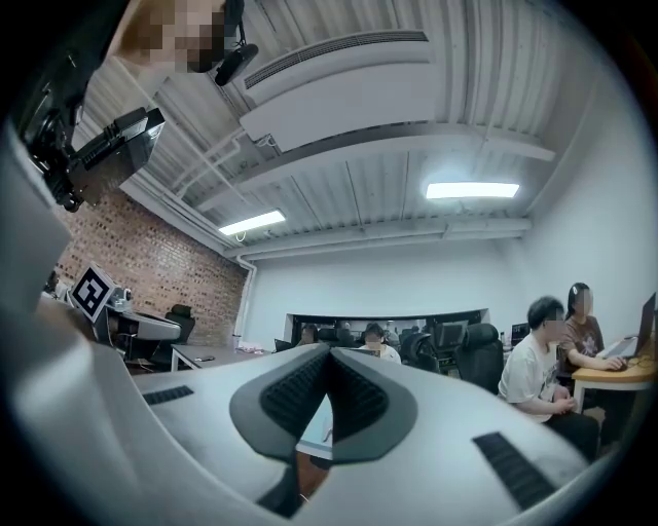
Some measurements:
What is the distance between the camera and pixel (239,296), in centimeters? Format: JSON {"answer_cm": 297.0}
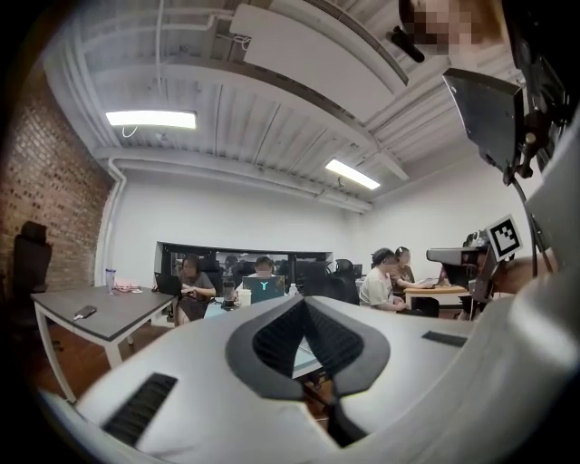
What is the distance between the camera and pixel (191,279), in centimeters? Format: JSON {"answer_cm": 134.8}
